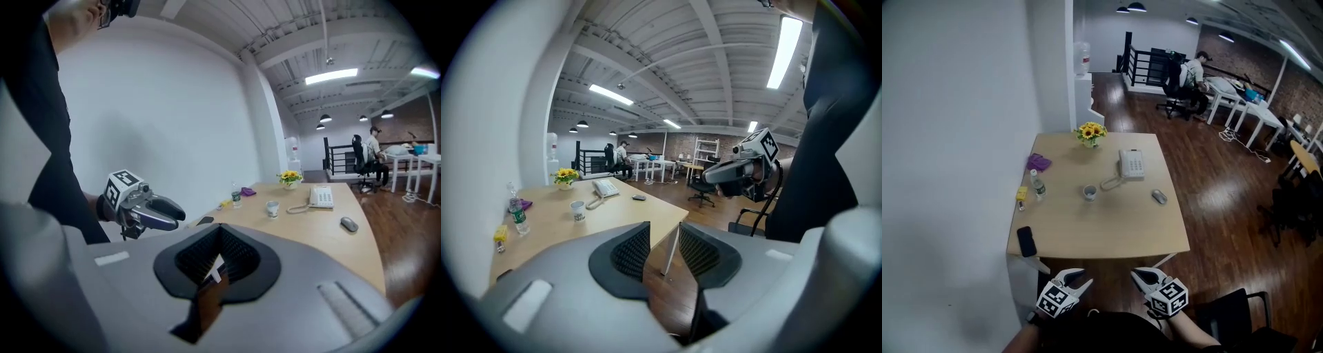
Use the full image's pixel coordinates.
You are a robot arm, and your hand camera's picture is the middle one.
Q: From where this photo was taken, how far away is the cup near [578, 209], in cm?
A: Depth: 39.0 cm.
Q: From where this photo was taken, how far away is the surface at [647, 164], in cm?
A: Depth: 390.7 cm.
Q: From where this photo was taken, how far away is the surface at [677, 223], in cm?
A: Depth: 53.1 cm.
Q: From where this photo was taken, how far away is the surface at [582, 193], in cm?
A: Depth: 68.9 cm.
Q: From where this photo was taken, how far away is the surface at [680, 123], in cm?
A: Depth: 506.1 cm.
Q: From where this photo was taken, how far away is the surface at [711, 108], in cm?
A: Depth: 306.4 cm.
